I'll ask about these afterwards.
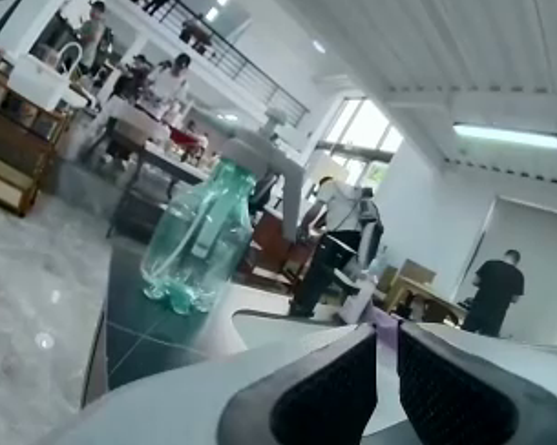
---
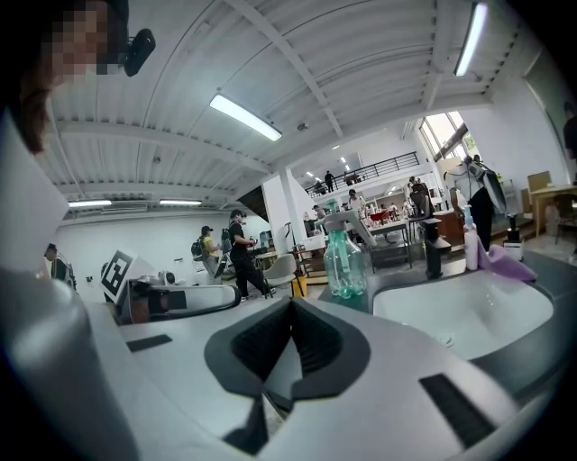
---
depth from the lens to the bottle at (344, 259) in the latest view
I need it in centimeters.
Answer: 39
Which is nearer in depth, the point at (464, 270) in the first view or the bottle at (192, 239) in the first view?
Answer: bottle at (192, 239) in the first view
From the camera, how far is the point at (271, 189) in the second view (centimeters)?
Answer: 406
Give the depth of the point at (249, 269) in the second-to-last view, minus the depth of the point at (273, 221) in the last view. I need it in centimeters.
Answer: -82
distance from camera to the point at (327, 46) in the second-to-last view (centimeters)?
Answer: 274
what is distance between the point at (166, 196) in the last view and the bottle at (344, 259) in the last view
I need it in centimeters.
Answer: 459
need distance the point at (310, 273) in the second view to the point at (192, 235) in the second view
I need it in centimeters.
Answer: 408
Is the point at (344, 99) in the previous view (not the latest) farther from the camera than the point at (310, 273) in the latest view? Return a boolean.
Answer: True
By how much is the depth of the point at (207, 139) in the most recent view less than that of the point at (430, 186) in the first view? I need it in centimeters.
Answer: 255
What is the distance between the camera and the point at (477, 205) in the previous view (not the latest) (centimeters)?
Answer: 364
